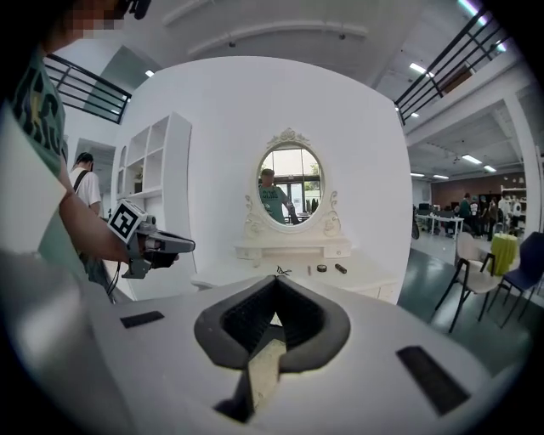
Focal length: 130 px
The spot at (322,197) appears at a camera distance of 0.821m.
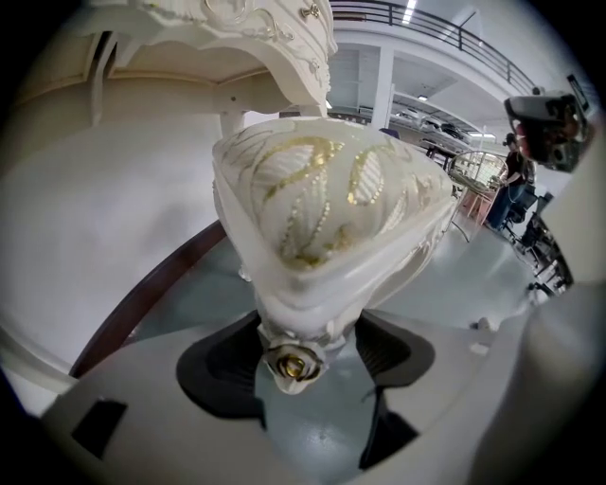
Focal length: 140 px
The spot at (188,314) appears at a camera distance of 0.356m.
